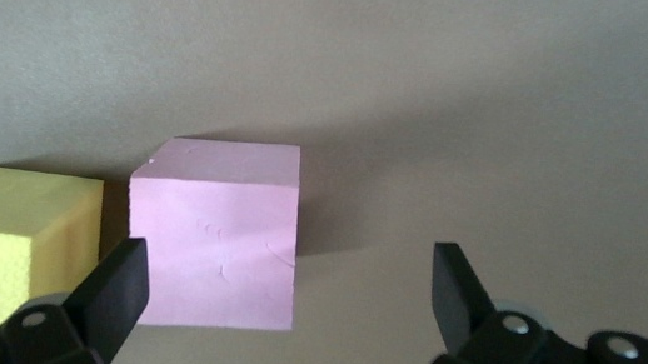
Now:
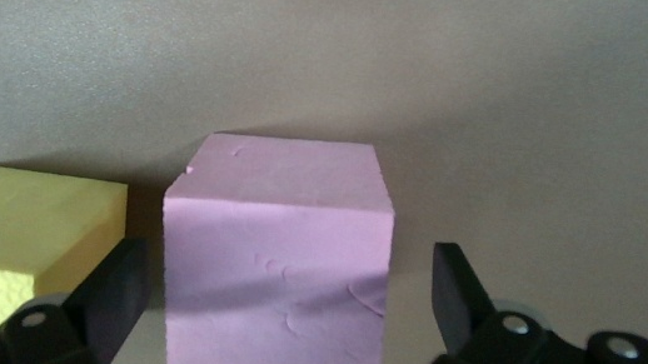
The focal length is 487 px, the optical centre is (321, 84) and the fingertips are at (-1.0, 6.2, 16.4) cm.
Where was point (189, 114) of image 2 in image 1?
[154, 123]
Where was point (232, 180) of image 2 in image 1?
[182, 167]
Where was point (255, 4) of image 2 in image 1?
[207, 36]
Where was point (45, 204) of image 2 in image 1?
[37, 192]
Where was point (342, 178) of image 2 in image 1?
[267, 166]
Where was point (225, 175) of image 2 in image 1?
[178, 164]
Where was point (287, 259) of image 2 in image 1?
[221, 224]
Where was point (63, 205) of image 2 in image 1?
[52, 193]
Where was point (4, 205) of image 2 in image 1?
[4, 193]
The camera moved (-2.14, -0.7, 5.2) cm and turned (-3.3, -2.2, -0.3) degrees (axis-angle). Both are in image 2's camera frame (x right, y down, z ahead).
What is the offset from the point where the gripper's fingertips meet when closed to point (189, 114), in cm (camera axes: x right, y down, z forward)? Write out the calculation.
Match in image 1: (154, 123)
Lens distortion: small
With the camera's turn undone = (154, 123) rotated by (3.3, 2.2, 0.3) degrees = (175, 94)
Disparity in y = 94 - 114 = -20 px
Pixels from centre = 94 - 84 = 10 px
Depth = (focal length · move down - pixels from centre · move ahead) / disparity = (487 · (-0.7) - 10 · 5.2) / (-20) = (-340.9 - 52) / (-20) = -392.9 / (-20) = 19.6 cm
Right of the camera = (x - centre x) · depth / focal length = (189 - 321) · 19.6 / 487 = -5.3 cm
Down from the camera = (y - centre y) · depth / focal length = (114 - 84) · 19.6 / 487 = 1.2 cm
From the fingertips = (right, down, depth) - fingertips = (-5.3, 1.2, 19.6) - (-1.0, 6.2, 16.4) = (-4.3, -5.0, 3.2) cm
Would closing now pinch that exact spot? no
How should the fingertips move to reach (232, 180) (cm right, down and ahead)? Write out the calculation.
Match in image 1: (182, 167)
Lens distortion: small
With the camera's turn undone = (182, 167) rotated by (3.3, 2.2, 0.3) degrees = (203, 137)
Disparity in y = 137 - 180 = -43 px
Pixels from centre = 137 - 84 = 53 px
Depth = (focal length · move down - pixels from centre · move ahead) / disparity = (487 · (-0.7) - 53 · 5.2) / (-43) = (-340.9 - 275.6) / (-43) = -616.5 / (-43) = 14.3 cm
Right of the camera = (x - centre x) · depth / focal length = (232 - 321) · 14.3 / 487 = -2.6 cm
Down from the camera = (y - centre y) · depth / focal length = (180 - 84) · 14.3 / 487 = 2.8 cm
From the fingertips = (right, down, depth) - fingertips = (-2.6, 2.8, 14.3) - (-1.0, 6.2, 16.4) = (-1.6, -3.4, -2.1) cm
Would closing now pinch that exact spot? no
